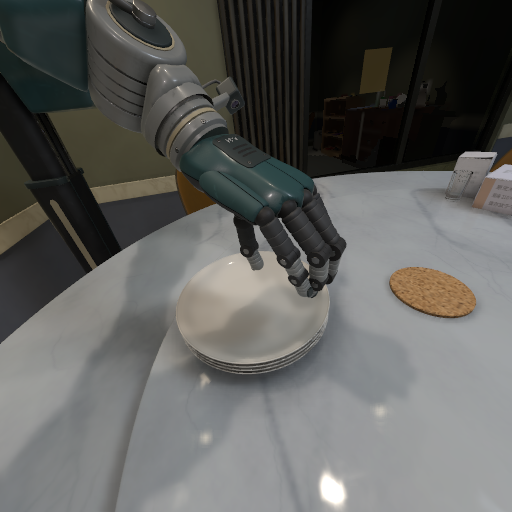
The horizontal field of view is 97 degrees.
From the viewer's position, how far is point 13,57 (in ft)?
1.505

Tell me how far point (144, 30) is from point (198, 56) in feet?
4.622

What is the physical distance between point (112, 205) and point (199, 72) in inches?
38.52

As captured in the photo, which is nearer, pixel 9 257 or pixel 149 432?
pixel 149 432

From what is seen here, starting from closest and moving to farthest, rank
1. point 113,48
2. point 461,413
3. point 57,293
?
point 113,48 < point 461,413 < point 57,293

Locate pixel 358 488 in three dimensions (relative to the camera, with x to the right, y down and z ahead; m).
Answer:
(0.077, 0.176, 0.170)

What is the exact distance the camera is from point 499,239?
406mm

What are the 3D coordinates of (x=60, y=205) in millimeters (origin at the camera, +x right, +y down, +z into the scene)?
(-546, -141, 629)

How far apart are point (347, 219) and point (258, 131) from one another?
3.859 ft

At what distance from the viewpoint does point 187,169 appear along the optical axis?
181mm

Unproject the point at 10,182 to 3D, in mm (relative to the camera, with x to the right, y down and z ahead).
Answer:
(-1247, -373, 1143)

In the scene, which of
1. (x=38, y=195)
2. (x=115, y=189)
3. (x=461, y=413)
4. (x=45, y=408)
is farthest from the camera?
(x=115, y=189)

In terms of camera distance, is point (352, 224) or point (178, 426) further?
point (352, 224)

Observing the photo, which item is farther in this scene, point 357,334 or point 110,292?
point 110,292

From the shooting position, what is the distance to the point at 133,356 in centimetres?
31.4

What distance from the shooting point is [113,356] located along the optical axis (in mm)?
318

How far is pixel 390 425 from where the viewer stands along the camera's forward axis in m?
0.200

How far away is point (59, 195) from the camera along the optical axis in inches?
24.23

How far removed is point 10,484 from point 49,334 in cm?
20.1

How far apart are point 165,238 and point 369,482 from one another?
582mm

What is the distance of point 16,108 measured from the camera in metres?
0.517

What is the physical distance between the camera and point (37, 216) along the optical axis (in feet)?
4.113

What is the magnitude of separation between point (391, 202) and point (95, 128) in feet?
5.120
